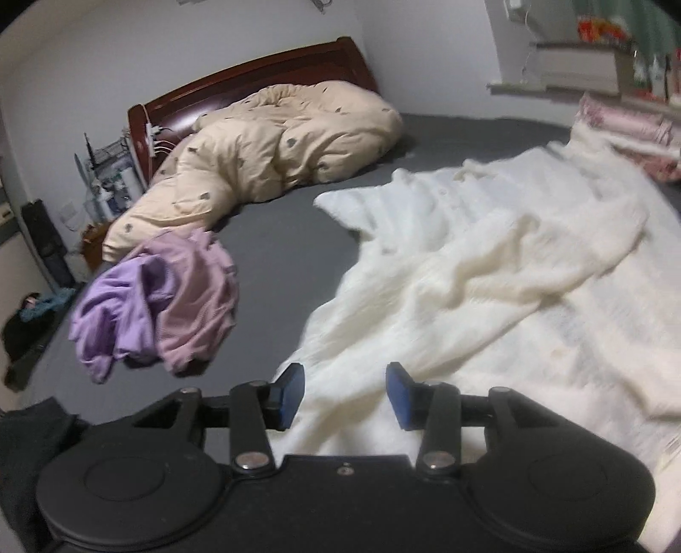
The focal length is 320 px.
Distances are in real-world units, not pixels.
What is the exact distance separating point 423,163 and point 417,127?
560 mm

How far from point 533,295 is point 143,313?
1.278ft

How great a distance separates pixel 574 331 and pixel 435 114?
1.533 m

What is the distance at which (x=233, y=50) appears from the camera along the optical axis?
142.4 centimetres

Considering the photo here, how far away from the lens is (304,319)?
306 millimetres

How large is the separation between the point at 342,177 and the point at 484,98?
0.841 meters

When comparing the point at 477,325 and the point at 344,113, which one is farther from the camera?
the point at 344,113

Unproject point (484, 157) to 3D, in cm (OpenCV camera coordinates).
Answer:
(30.9, -30.4, 62.0)

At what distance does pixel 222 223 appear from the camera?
647 millimetres

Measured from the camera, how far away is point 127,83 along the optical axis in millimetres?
1266

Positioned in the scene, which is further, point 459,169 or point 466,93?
point 466,93

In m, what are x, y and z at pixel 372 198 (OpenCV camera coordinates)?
(0.043, -0.161, 0.524)

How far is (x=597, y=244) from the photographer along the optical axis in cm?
25.8

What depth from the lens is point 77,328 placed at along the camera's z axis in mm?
334

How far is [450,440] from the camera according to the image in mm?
66

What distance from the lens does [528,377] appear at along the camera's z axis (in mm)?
176

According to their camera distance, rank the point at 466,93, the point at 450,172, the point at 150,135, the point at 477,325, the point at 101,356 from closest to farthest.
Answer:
1. the point at 477,325
2. the point at 101,356
3. the point at 450,172
4. the point at 466,93
5. the point at 150,135

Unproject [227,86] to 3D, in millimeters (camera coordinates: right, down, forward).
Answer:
(-705, -1201, 1468)

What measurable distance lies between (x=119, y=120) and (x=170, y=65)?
0.462 m

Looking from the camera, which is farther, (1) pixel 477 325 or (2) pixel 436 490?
(1) pixel 477 325

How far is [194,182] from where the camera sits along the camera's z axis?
1.973ft

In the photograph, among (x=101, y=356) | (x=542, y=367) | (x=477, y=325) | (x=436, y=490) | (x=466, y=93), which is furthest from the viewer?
(x=466, y=93)

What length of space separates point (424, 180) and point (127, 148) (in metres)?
1.834
